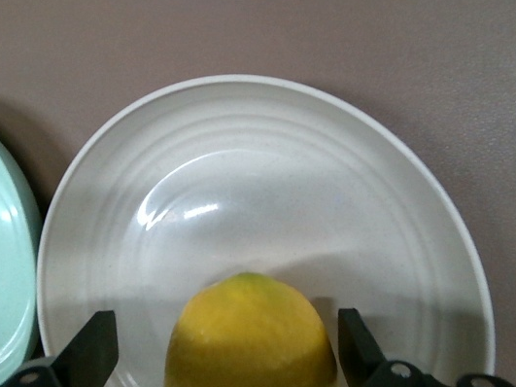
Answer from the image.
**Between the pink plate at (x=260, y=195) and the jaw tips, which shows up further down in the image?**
the jaw tips

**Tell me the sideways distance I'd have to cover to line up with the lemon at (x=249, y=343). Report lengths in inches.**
right by 0.4

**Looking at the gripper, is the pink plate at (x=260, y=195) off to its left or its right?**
right

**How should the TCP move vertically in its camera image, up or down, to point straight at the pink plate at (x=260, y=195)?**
up

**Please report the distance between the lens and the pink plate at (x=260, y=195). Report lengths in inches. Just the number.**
6.4

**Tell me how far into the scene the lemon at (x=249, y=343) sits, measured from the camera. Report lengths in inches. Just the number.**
4.9

